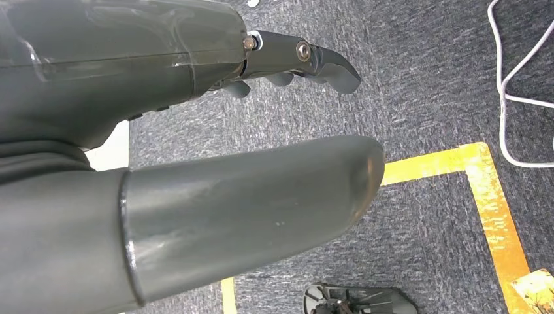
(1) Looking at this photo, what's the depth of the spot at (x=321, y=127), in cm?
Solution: About 65.2 centimeters
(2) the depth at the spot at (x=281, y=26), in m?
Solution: About 0.755 meters
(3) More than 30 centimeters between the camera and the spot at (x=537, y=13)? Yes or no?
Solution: Yes
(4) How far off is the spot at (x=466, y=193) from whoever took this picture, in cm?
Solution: About 48.6 centimeters
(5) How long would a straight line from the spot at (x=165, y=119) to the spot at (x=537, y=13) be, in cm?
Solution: About 96.0 centimeters
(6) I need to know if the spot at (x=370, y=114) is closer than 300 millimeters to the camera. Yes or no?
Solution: No
